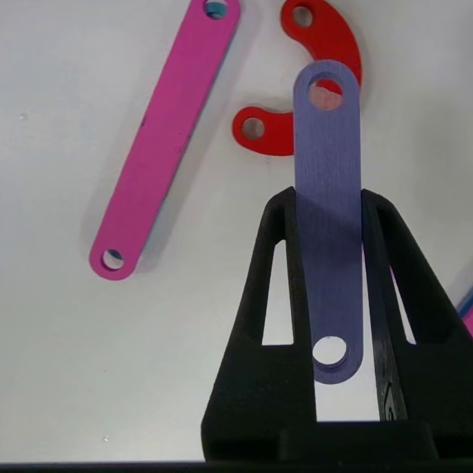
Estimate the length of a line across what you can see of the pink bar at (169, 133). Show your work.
True size ≈ 2.1 cm
Opposite edges: (140, 122), (188, 141)
Apparent size = √((188 - 140)² + (141 - 122)²) = 52 px
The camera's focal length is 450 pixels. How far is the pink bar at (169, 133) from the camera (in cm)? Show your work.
Distance from the camera = focal length × true size / apparent size = 450 × 2.1 / 52 = 18.2 cm
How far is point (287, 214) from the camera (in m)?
0.12
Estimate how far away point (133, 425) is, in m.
0.21
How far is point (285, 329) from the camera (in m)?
0.21
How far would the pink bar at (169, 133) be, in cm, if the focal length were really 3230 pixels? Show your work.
Distance from the camera = focal length × true size / apparent size = 3230 × 2.1 / 52 = 130.4 cm
